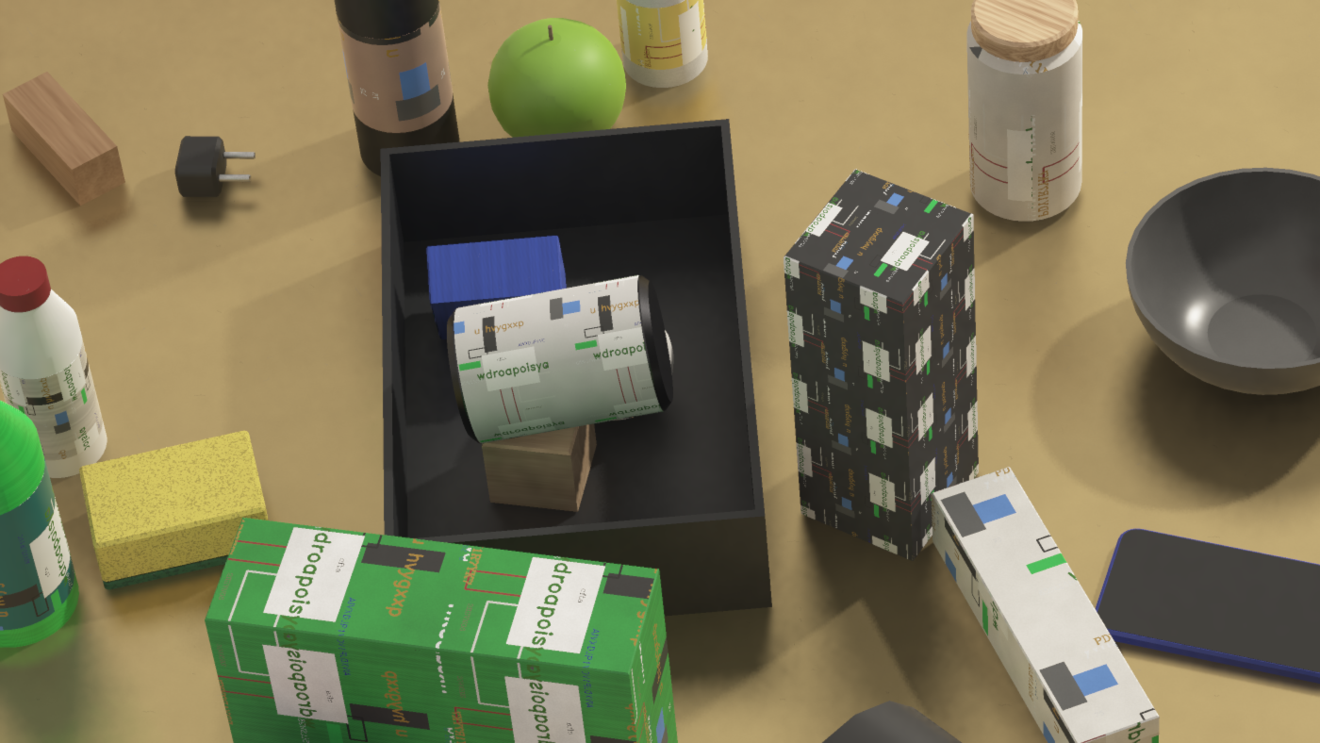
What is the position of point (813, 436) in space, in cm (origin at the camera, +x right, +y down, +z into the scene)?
(8.2, 3.4, 224.0)

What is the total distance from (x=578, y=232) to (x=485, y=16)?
0.202 meters

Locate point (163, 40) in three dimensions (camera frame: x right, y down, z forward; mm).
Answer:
(-306, -204, 2592)

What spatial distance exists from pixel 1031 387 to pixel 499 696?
434mm

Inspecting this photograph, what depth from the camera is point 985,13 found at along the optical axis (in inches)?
92.43

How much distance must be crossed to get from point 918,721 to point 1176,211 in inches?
30.08

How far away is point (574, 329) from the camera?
2227mm

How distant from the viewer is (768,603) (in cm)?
225.2

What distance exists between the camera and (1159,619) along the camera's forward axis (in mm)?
2219

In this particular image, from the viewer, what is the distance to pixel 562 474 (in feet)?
7.487

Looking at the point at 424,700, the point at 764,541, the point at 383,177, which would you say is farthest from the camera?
the point at 383,177

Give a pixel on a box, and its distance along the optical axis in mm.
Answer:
(882,360), 2160 mm

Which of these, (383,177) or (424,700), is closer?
(424,700)

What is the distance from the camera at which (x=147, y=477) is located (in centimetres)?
229.6

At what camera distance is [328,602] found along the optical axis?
206.5 centimetres

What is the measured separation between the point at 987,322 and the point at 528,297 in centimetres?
28.7

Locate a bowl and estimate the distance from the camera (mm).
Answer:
(1234, 279), 2384 mm

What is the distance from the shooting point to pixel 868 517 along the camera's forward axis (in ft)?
7.422

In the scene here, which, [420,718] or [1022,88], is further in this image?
[1022,88]
